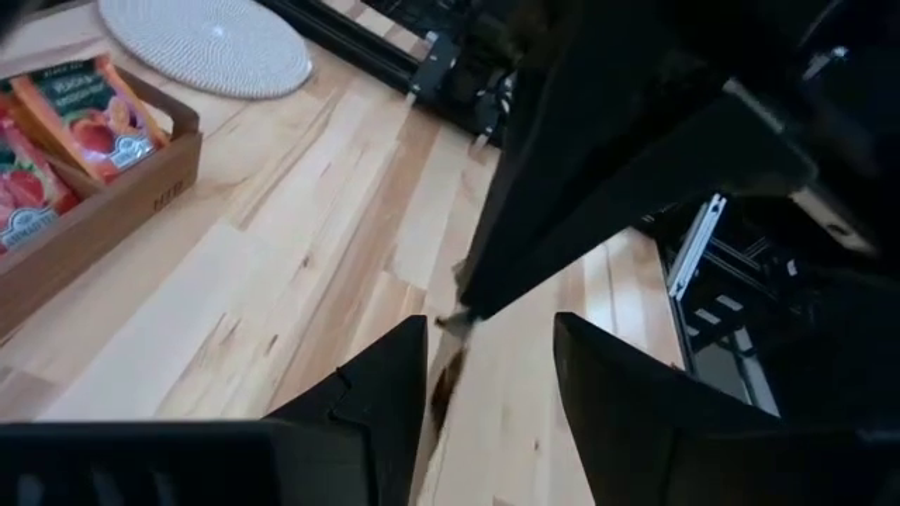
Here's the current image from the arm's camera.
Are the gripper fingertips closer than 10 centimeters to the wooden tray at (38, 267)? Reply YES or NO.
NO
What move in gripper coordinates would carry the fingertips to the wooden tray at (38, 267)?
22.9 centimeters to the left, then 3.1 centimeters down, then 12.5 centimeters forward
